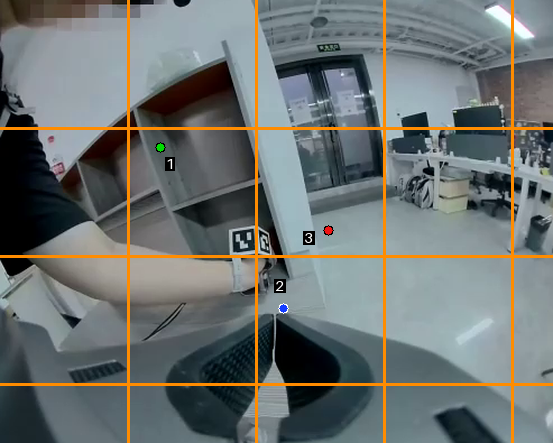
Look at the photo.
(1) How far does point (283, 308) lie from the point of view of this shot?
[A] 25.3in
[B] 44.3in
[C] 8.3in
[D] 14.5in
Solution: [D]
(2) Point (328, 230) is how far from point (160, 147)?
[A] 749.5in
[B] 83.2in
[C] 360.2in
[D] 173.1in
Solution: [B]
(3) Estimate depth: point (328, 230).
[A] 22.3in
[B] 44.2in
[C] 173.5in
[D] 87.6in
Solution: [D]
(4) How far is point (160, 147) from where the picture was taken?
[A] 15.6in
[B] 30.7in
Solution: [A]
